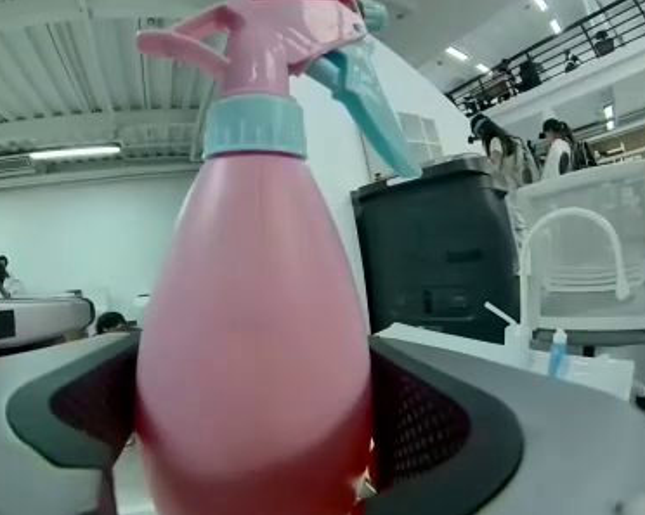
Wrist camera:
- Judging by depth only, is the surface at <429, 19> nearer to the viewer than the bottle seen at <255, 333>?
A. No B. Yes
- A
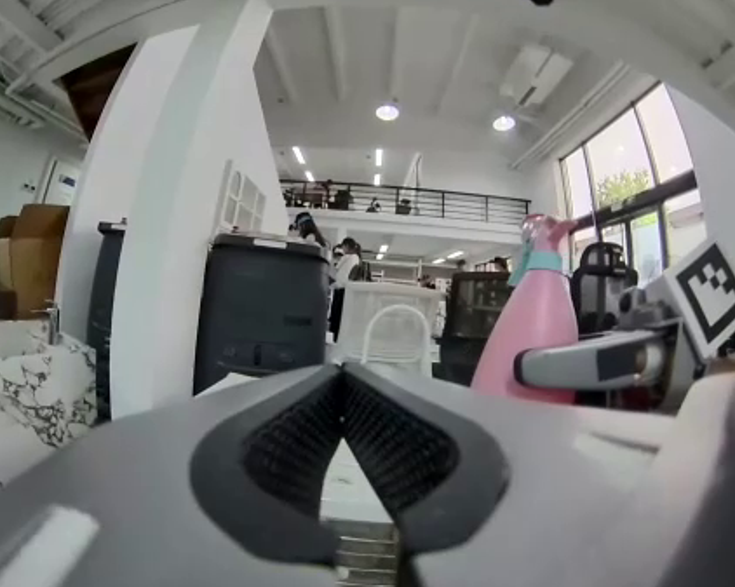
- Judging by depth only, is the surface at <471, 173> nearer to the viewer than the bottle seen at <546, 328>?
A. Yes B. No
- B
